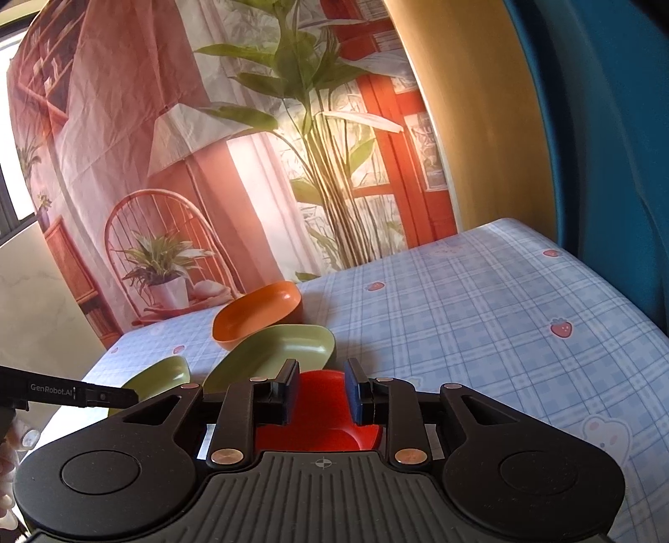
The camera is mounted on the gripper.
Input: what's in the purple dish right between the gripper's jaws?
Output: the dish between the jaws is actually red, not purple, and no items are visible in it.
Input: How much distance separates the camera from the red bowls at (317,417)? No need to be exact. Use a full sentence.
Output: From the viewpoint of this photo, the red bowls at (317,417) is 9 inches away.
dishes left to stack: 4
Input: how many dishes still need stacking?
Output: there are 4 dishes left to stack.
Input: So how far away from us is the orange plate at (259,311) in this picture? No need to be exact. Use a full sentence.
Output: The depth of the orange plate at (259,311) is 22 inches.
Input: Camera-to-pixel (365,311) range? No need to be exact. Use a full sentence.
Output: Pixel (365,311) sits 17 inches from the camera.
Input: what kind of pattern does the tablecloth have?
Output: it has a blue and white plaid pattern with little strawberries and other cute prints on it.
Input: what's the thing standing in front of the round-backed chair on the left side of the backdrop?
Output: a potted plant
